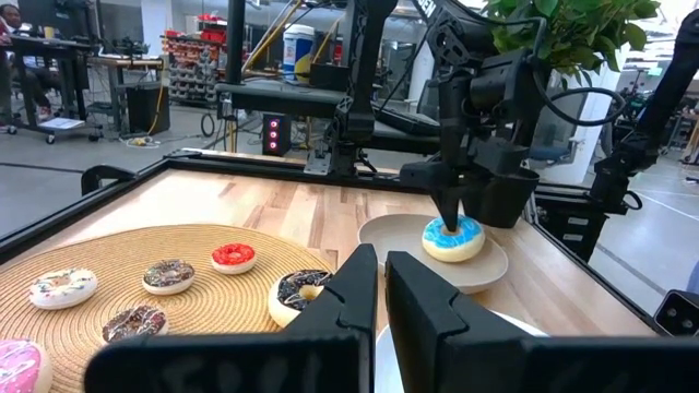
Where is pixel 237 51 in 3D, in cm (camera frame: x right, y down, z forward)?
(-38.8, -49.9, 118.6)

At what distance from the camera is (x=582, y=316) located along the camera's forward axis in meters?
0.449

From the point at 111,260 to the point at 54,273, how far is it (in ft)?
0.235

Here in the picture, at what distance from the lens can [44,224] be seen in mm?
492

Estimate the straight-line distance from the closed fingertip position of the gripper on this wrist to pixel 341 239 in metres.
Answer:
0.477

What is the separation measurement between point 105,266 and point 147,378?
18.53 inches

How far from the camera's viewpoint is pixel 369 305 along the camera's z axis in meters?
0.068

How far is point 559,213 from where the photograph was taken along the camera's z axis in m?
0.849

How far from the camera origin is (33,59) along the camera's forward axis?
147.09 inches

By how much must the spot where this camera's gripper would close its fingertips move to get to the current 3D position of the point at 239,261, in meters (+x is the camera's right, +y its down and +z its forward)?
(-0.147, 0.056, 0.318)

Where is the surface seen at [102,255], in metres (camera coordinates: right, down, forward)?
(-0.312, 0.070, 0.436)

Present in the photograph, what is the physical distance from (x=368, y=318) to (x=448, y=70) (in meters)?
0.454

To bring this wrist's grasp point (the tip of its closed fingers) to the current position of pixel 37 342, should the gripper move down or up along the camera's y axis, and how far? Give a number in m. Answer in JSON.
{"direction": "down", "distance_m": 0.102}

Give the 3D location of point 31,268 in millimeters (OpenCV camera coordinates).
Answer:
(-365, 78, 397)

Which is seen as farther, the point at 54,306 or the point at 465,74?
the point at 465,74

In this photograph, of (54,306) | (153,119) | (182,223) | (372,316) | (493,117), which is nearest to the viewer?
(372,316)

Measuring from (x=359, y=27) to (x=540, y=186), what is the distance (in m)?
0.600

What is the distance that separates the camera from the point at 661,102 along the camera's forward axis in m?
0.716

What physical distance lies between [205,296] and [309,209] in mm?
329

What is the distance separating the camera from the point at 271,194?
0.747m

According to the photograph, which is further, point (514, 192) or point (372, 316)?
point (514, 192)

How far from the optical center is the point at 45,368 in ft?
0.770

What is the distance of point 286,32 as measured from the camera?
181.9 centimetres

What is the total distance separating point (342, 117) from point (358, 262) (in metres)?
0.667

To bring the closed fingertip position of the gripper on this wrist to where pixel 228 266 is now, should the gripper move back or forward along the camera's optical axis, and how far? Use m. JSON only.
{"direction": "forward", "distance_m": 0.308}

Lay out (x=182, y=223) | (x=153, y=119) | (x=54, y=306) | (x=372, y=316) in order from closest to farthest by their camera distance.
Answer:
(x=372, y=316), (x=54, y=306), (x=182, y=223), (x=153, y=119)

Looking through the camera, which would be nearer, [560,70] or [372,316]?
[372,316]
